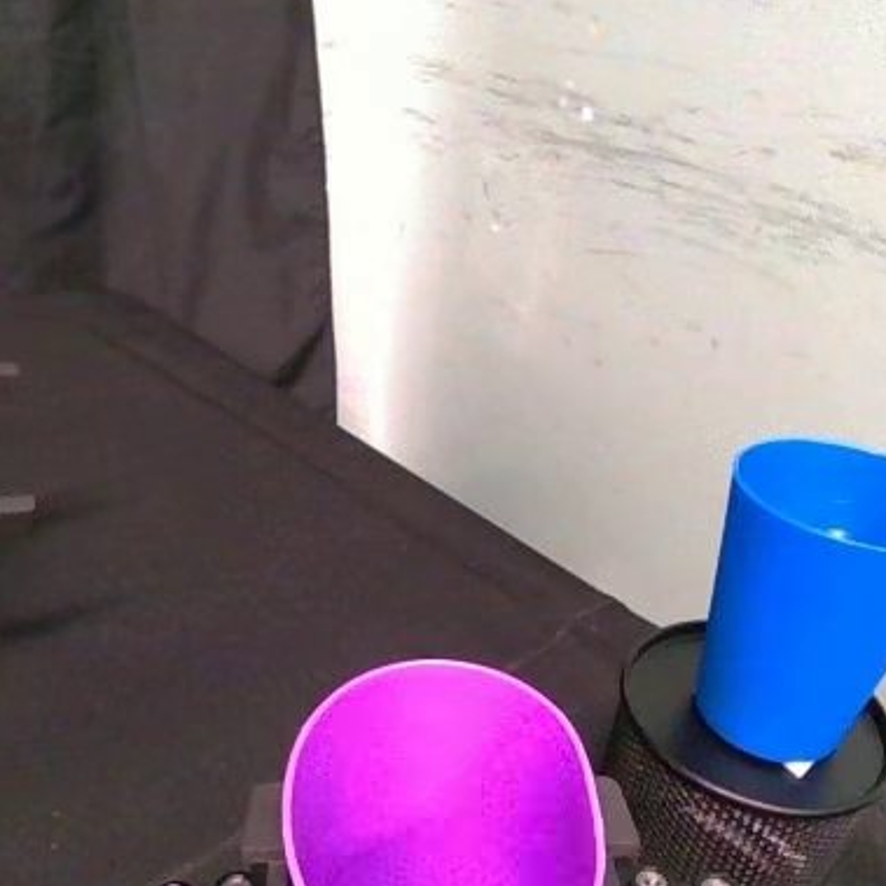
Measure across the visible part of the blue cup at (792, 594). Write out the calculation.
Real size ≈ 9.7 cm
Opposite edges: (708, 723), (885, 456)
Size in the image = √((885 - 708)² + (723 - 456)²) = 320 px
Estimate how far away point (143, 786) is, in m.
0.373
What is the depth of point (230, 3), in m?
0.788
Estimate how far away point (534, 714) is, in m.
0.161
